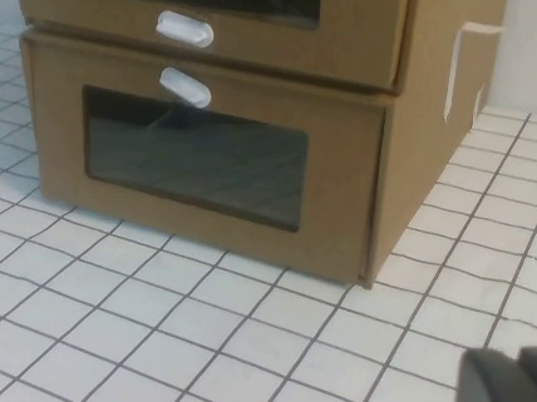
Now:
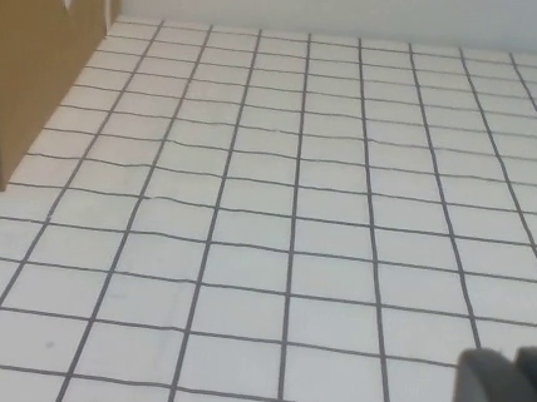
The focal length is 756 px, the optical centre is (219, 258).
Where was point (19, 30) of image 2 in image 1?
[409, 153]
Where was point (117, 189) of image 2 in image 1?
[475, 304]
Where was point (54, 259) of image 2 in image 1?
[413, 368]
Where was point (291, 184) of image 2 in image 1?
out of view
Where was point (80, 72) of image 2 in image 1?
[444, 169]
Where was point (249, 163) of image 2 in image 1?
out of view
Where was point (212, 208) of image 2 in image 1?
out of view
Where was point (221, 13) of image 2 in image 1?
out of view
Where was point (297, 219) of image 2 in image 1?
out of view
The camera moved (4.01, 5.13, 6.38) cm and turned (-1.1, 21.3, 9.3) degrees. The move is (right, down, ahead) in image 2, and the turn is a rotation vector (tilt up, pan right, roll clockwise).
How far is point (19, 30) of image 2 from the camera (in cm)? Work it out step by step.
In image 1: (409, 153)
Lens distortion: small
Without the rotation = (409, 153) rotated by (1.1, -21.3, -9.3) degrees = (105, 134)
Parallax in y = 134 - 30 = 104 px
Pixels from centre = 134 - 258 = -124 px
Depth = (focal length * move down - pixels from centre * move ahead) / parallax = (756 * 5.13 - (-124) * 6.38) / 104 = (3878.28 - (-791.12)) / 104 = 4669.4 / 104 = 44.9 cm
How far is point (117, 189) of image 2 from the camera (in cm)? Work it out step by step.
In image 1: (475, 304)
Lens distortion: small
Without the rotation = (475, 304) rotated by (1.1, -21.3, -9.3) degrees = (189, 270)
Parallax in y = 270 - 189 = 81 px
Pixels from centre = 270 - 258 = 12 px
Depth = (focal length * move down - pixels from centre * move ahead) / parallax = (756 * 5.13 - 12 * 6.38) / 81 = (3878.28 - 76.56) / 81 = 3801.72 / 81 = 46.9 cm
